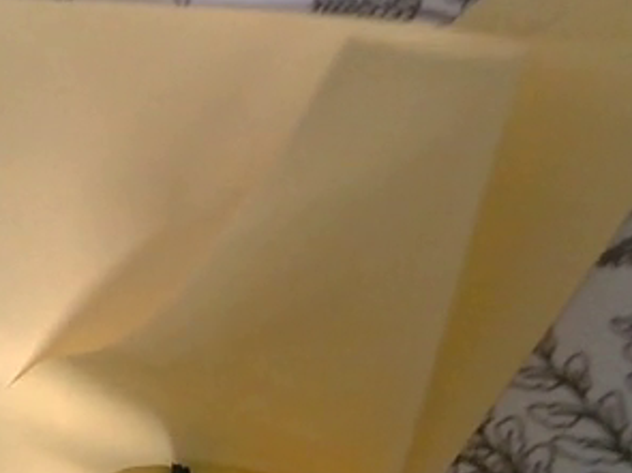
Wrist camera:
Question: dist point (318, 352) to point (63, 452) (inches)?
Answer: About 1.5 inches, straight-line.

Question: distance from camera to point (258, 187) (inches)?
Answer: It's roughly 3.2 inches from the lens.

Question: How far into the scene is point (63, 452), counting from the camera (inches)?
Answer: Estimated at 3.9 inches.

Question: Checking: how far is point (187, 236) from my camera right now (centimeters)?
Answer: Roughly 8.6 centimeters from the viewpoint.

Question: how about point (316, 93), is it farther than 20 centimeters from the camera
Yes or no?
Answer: No.

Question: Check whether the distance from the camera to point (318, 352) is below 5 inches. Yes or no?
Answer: Yes.

